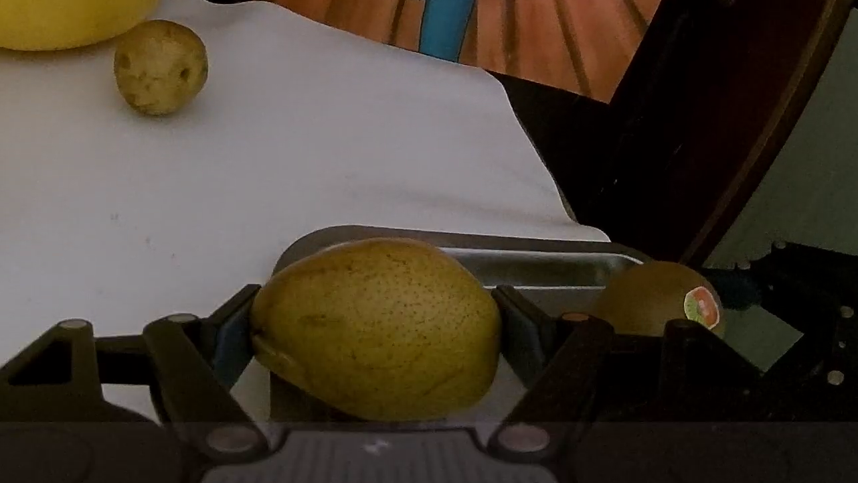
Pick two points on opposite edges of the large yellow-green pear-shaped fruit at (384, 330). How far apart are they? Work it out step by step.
True span ≈ 6.6 cm
Opposite edges: (251, 330), (500, 330)
Span in pixels = 500 - 251 = 249 px
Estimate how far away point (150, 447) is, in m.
0.055
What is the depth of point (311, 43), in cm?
39.5
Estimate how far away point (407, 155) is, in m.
0.299
